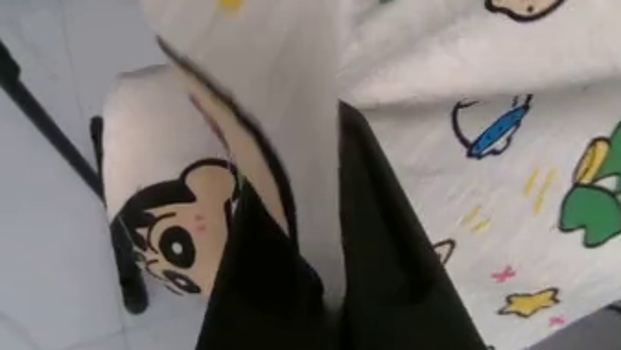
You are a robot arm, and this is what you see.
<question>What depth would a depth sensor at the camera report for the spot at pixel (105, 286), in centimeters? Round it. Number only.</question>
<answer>109</answer>
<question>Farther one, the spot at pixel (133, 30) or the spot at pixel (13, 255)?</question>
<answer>spot at pixel (133, 30)</answer>
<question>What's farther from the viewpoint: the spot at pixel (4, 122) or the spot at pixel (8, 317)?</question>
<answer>spot at pixel (4, 122)</answer>
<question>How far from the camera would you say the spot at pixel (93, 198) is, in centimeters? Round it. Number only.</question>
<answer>116</answer>
